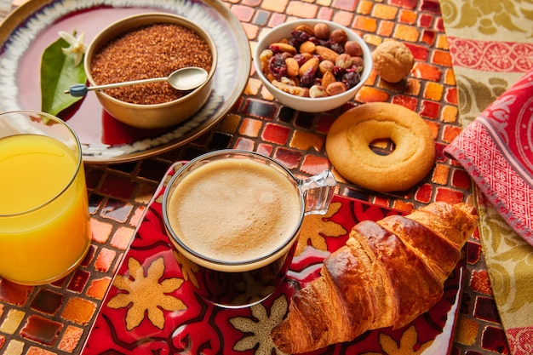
Tell me how wide the baked pastry ring is. Tell me briefly.

Probably around 7.8 centimeters.

Looking at the glazed ceramic bowl @ (150, 110), how wide is it? Tell me briefly.

roughly 8.9 centimeters

how long is the metal spoon actually, not in the image
Tell me briefly.

10.1 centimeters end to end.

Depth of the baked pastry ring from the viewer? Tell me briefly.

About 61.9 centimeters.

